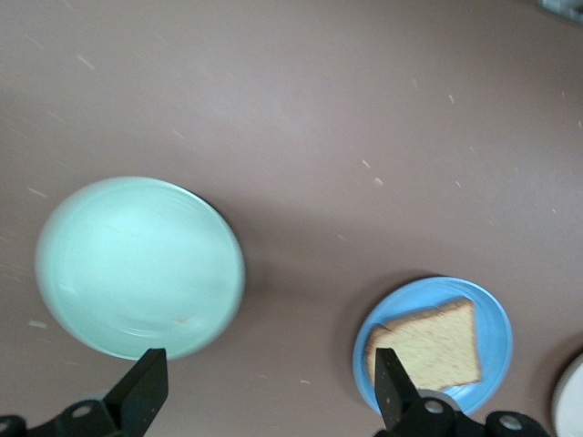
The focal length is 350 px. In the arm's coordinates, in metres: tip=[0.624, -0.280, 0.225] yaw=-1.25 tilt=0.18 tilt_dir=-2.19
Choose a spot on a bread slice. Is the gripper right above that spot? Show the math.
Bread slice: at (432, 340)
Spot straight below the gripper: (262, 230)
Gap right in the picture: about 0.193 m
Gap up in the picture: about -0.137 m
Picture right, in the arm's axes = (cos(yaw), sin(yaw)) = (cos(-1.25), sin(-1.25)) = (0.315, -0.949)
Picture up, in the arm's axes = (-sin(yaw), cos(yaw)) = (0.949, 0.315)
Move = gap right * picture right + gap up * picture up = 0.193 * (0.315, -0.949) + (-0.137) * (0.949, 0.315) = (-0.069, -0.226) m
Goal = tip + move = (0.624, -0.280) + (-0.069, -0.226) = (0.555, -0.506) m
Length of the move = sqrt((-0.069)^2 + (-0.226)^2) = 0.236 m
Lined up (within 0.02 m)? 0.236 >= 0.02, so no
